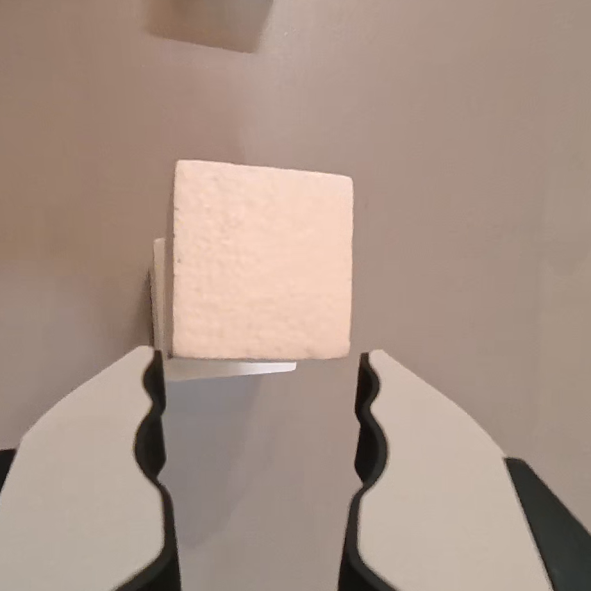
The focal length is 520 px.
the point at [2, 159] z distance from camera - 0.213 m
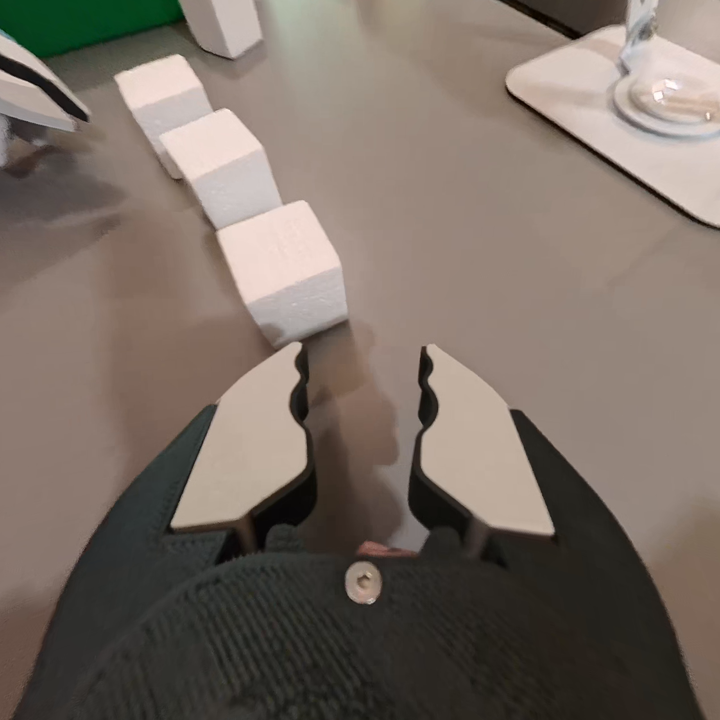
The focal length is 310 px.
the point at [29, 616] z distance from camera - 0.138 m
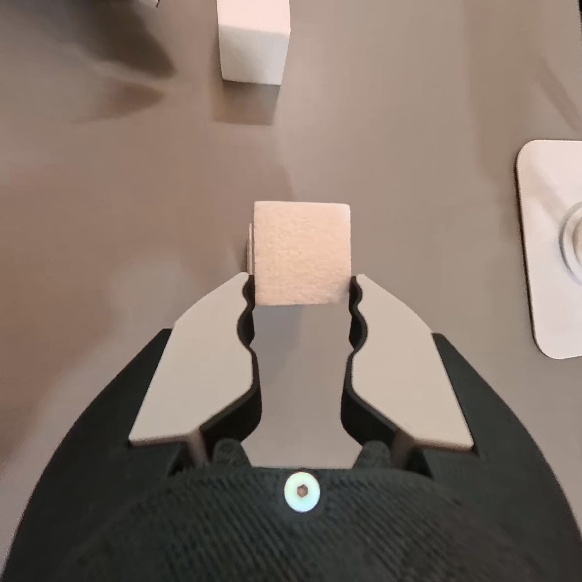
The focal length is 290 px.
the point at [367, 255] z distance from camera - 0.256 m
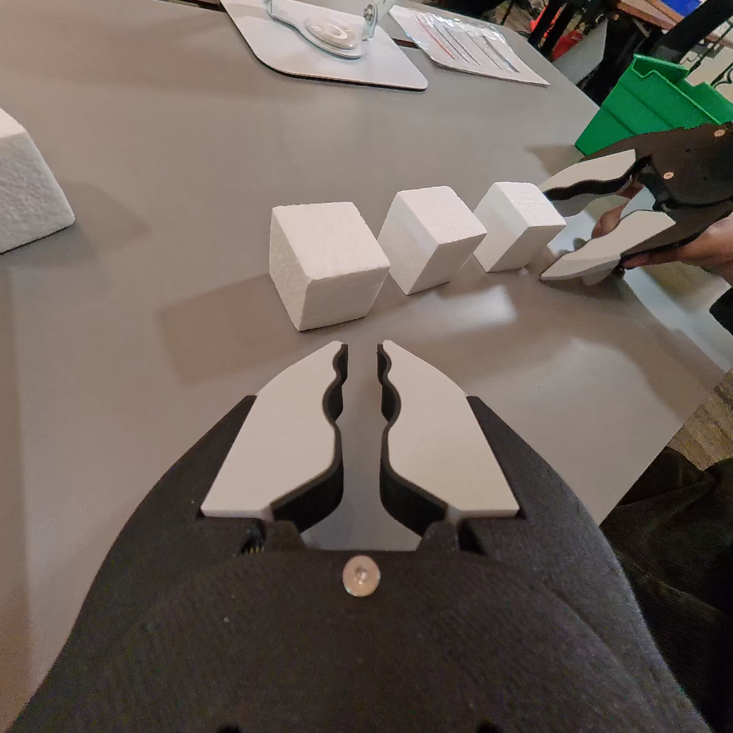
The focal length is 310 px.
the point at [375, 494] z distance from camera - 0.159 m
